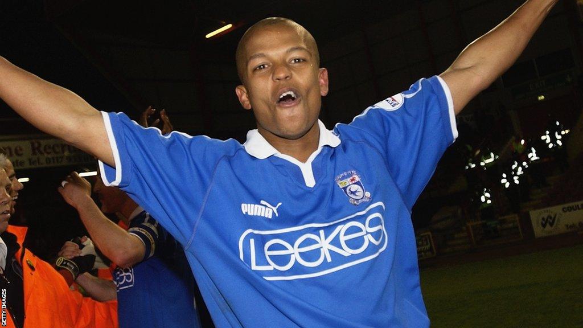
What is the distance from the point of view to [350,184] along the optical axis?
223 centimetres

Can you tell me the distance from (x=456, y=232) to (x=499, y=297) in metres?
10.8

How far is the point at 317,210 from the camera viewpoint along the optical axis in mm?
2162

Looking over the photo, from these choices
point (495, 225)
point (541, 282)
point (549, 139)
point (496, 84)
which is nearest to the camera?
point (541, 282)

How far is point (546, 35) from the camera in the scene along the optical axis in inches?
947

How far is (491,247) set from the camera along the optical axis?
16.6 meters

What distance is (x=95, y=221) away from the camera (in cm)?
313

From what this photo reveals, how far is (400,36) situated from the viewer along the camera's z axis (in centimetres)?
2698

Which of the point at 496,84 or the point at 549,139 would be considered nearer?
the point at 549,139

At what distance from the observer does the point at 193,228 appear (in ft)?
7.11

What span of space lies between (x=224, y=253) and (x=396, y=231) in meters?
0.62

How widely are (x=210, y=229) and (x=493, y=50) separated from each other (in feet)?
4.59

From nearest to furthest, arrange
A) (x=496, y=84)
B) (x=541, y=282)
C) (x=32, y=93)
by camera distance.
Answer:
(x=32, y=93)
(x=541, y=282)
(x=496, y=84)

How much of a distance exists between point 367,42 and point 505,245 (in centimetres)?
1392

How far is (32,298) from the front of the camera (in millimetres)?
3109

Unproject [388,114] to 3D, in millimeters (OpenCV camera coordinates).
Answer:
(392, -201, 2523)

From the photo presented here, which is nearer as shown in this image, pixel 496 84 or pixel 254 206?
pixel 254 206

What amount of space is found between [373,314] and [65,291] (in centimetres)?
198

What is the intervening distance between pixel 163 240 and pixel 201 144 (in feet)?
4.75

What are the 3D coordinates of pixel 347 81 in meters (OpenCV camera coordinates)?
(2.55, -3.74, 28.45)

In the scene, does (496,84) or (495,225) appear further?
(496,84)

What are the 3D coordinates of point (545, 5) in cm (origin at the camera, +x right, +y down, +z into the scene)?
(108, -67, 267)

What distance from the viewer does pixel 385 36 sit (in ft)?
89.8
